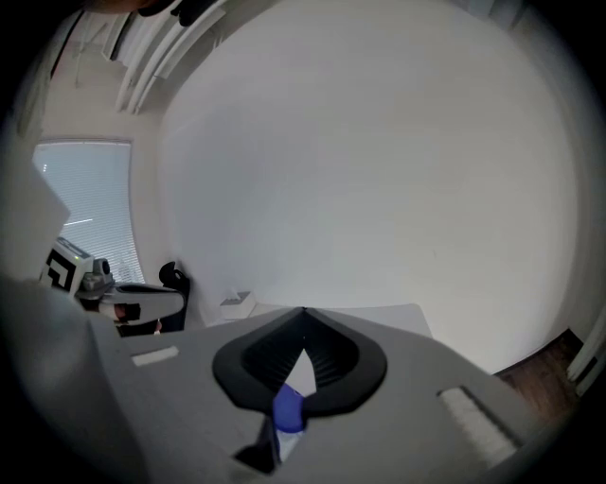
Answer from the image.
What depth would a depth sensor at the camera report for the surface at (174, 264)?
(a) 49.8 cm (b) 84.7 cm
b
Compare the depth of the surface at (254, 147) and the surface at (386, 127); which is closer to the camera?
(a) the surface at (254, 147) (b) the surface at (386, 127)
b
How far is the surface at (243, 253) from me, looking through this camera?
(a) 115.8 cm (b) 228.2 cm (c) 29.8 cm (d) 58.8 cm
d
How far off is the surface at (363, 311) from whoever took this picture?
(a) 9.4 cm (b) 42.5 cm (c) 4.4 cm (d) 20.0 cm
b
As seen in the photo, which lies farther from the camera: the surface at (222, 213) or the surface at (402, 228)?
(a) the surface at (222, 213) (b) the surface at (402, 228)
a
